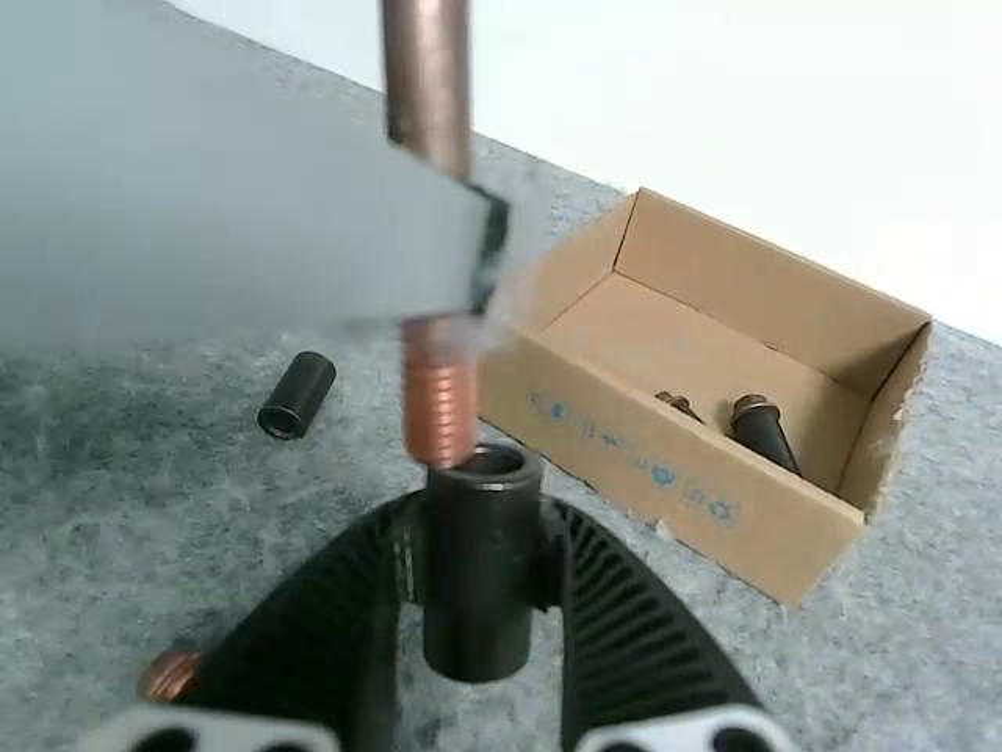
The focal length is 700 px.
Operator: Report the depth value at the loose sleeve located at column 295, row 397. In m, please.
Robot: 0.256 meters
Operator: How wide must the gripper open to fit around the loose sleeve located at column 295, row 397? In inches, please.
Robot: 0.7 inches
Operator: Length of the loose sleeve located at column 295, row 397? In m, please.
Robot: 0.037 meters
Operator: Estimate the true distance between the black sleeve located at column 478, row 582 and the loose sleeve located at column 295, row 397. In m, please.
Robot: 0.166 meters
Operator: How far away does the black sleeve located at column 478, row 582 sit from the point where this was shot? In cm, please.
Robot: 11.0 centimeters
